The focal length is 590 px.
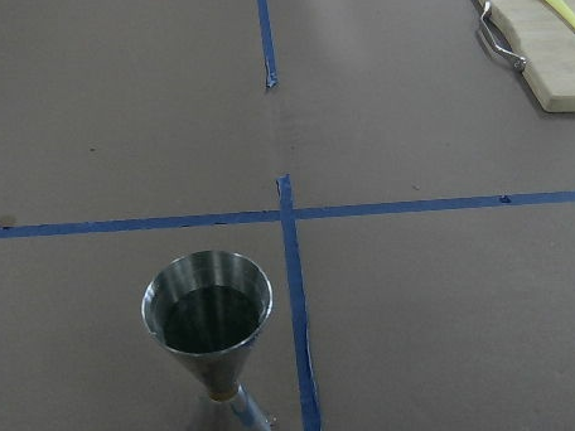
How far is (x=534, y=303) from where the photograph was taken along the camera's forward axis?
1.177 feet

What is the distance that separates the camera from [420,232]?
1.310 feet

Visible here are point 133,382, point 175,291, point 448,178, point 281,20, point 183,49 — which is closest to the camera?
point 175,291

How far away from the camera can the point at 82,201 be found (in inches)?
16.49

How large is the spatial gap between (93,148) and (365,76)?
0.243m

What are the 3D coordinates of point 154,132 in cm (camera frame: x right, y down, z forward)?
(-10.6, -6.6, 47.1)

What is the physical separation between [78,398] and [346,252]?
18.0cm

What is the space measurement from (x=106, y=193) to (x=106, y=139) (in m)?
0.062

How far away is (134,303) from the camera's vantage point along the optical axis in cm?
36.0

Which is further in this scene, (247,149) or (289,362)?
(247,149)

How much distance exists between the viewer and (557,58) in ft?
1.700

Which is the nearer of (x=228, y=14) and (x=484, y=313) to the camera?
(x=484, y=313)

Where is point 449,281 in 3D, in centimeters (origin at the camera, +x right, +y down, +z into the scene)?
(10.3, 4.2, 37.0)

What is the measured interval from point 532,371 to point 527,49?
1.062ft

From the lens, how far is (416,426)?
12.04 inches

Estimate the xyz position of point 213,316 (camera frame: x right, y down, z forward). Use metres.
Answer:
(-0.030, 0.042, 0.244)

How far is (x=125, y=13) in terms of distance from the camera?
1.978ft

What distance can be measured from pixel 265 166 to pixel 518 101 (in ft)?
0.770

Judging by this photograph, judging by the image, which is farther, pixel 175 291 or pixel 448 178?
pixel 448 178

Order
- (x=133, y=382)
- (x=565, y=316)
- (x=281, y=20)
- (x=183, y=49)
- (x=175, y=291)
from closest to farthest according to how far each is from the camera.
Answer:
(x=175, y=291)
(x=133, y=382)
(x=565, y=316)
(x=183, y=49)
(x=281, y=20)

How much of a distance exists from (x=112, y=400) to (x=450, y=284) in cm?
21.0

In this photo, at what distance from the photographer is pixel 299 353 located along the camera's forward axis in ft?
1.102

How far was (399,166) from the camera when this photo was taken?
1.459 ft
